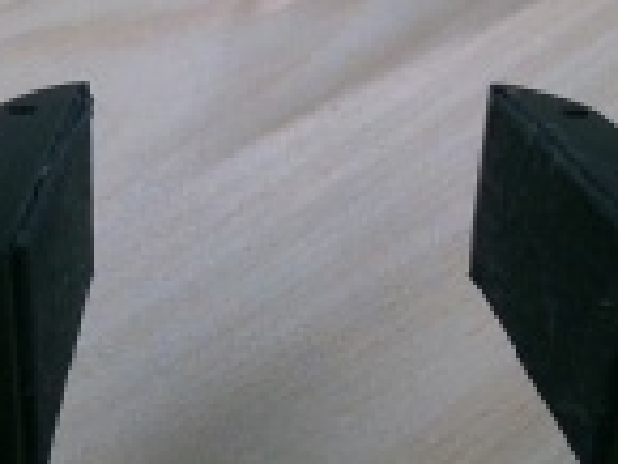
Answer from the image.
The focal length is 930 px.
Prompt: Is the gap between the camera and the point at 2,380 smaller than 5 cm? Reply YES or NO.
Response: NO

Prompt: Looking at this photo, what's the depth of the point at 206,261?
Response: It's roughly 15.0 cm from the lens.

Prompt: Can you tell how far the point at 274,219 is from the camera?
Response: The camera is 15.5 cm from the point at 274,219.

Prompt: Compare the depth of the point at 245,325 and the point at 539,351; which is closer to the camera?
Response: Pretty sure it's the point at 539,351.

